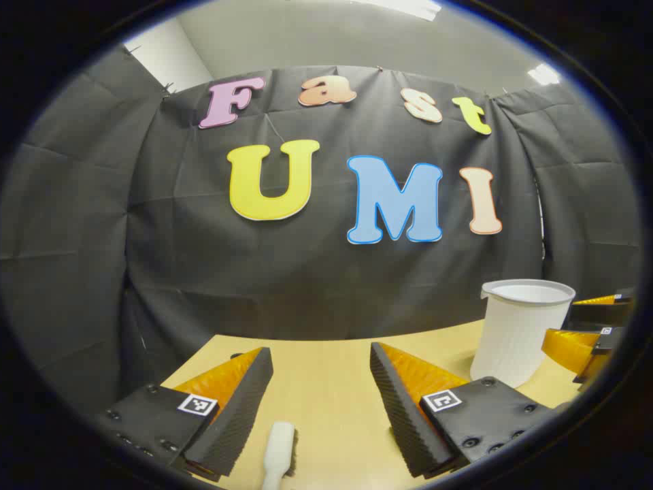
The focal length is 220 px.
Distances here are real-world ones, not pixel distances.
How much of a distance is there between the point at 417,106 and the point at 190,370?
1022 mm

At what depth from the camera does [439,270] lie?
550 millimetres

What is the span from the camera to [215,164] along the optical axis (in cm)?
52.9

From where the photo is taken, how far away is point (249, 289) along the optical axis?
0.529 metres

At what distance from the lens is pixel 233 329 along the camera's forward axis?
52.5cm

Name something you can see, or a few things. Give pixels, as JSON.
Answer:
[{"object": "small square black-and-white marker", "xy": [441, 400]}, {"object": "flat block", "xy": [481, 412]}, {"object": "broom", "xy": [279, 454]}]

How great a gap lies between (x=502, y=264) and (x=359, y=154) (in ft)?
2.023

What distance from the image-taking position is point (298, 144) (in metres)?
0.533

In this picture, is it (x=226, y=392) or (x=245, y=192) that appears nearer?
(x=226, y=392)

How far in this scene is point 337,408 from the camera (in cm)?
23.3

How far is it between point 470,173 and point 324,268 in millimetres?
563

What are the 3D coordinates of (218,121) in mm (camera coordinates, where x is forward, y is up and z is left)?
(530, 459, 345)

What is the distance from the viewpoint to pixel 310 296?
0.538 metres

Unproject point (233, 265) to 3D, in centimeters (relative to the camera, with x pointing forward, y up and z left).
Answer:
(52.6, -6.2, 24.3)

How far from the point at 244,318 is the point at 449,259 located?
1.987 ft

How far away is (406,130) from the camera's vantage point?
0.541 metres

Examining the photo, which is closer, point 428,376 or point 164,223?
point 428,376

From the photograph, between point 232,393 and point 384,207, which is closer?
point 232,393
